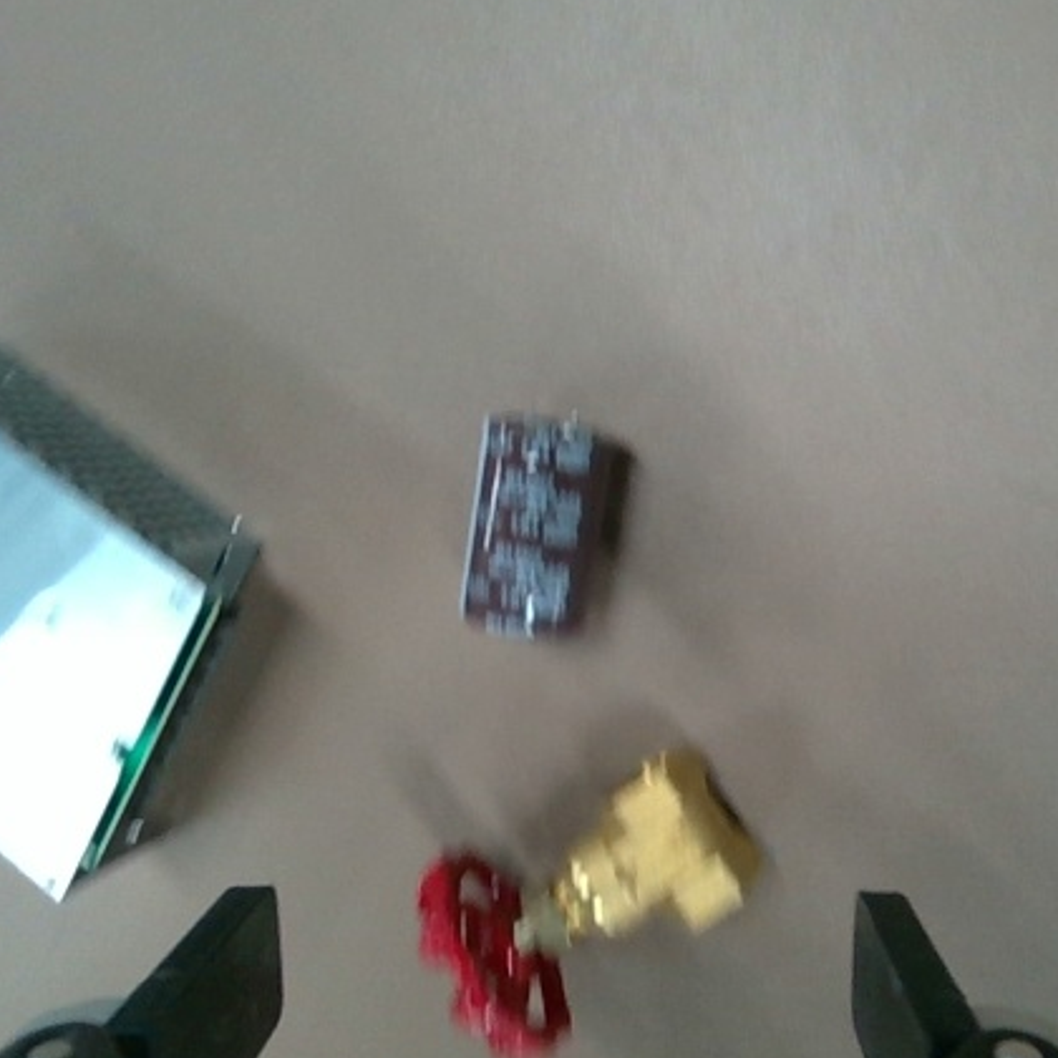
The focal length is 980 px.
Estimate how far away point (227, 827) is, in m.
0.28
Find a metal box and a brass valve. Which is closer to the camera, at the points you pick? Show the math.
Metal box: at (3, 653), depth ≈ 24.3 cm
Brass valve: at (658, 855), depth ≈ 21.9 cm
Comparison: 21.9 < 24.3
Answer: brass valve
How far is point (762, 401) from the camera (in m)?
0.22
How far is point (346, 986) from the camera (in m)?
0.28
